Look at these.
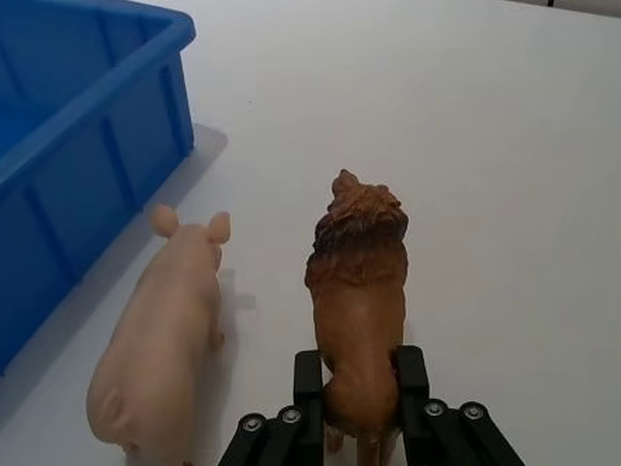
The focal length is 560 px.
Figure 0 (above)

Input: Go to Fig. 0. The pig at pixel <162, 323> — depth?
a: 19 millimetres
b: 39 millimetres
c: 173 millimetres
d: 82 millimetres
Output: c
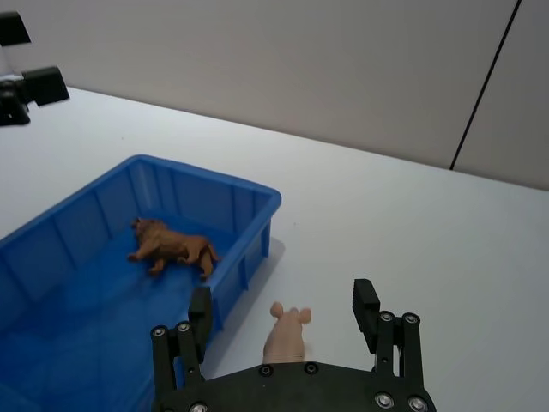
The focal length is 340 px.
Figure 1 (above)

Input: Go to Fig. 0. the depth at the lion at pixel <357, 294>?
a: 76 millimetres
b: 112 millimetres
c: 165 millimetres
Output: c
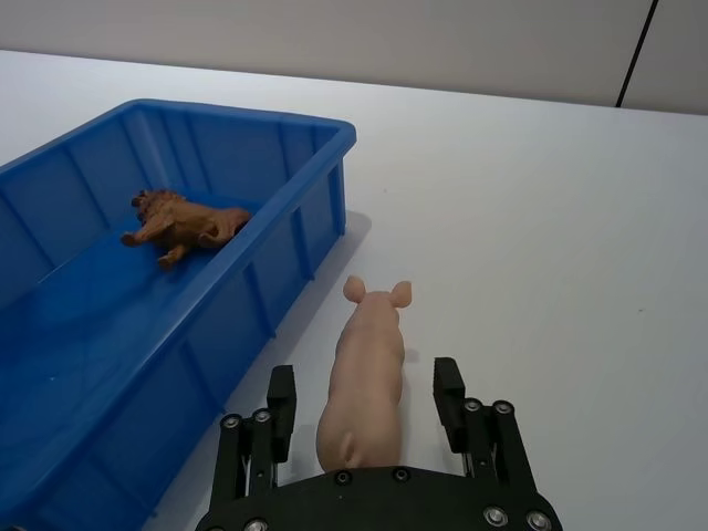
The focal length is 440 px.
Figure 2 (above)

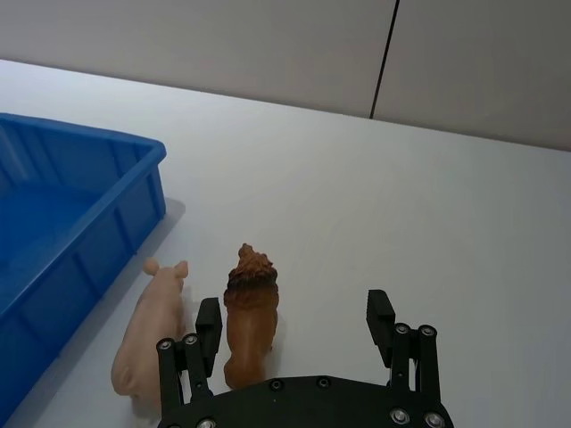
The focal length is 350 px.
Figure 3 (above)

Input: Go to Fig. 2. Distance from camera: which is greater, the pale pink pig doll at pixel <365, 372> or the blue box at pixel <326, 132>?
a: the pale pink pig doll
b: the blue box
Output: b
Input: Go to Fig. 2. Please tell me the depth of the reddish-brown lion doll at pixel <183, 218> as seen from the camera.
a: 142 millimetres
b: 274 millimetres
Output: b
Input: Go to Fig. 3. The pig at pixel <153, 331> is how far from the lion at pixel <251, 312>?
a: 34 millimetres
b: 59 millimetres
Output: b
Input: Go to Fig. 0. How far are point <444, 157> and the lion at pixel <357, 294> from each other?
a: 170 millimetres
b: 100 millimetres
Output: a
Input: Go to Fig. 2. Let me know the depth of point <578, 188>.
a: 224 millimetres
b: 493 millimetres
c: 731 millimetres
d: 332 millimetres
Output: d
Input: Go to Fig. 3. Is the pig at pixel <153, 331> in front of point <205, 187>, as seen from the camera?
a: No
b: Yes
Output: b
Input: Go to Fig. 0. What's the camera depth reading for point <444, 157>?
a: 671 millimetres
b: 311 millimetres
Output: b
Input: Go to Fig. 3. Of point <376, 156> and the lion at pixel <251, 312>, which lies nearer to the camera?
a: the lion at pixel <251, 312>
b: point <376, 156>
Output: a
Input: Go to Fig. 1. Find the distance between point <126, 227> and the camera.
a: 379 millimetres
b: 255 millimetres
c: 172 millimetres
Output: a
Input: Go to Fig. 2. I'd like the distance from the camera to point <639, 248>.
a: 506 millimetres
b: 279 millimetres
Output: b
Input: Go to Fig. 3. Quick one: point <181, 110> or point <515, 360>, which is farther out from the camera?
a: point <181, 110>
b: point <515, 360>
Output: a
